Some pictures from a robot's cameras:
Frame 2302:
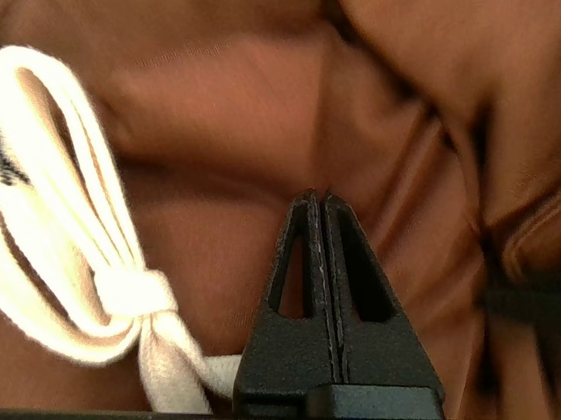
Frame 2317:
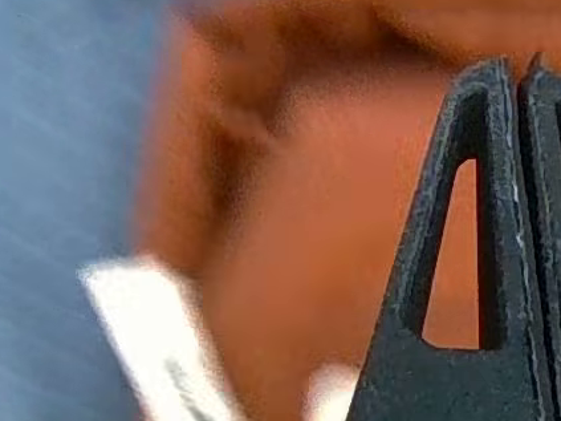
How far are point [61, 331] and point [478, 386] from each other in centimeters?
approx. 11.5cm
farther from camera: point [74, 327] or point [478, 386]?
point [74, 327]
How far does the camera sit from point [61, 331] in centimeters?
approx. 18.0cm
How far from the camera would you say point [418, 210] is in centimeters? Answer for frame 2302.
approx. 12.8cm
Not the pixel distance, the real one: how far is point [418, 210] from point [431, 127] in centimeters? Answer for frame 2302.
approx. 2.8cm
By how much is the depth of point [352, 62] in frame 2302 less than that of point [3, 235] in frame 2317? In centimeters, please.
5.2cm
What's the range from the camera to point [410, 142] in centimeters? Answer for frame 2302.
approx. 12.7cm
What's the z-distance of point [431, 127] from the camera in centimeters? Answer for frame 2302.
approx. 12.7cm
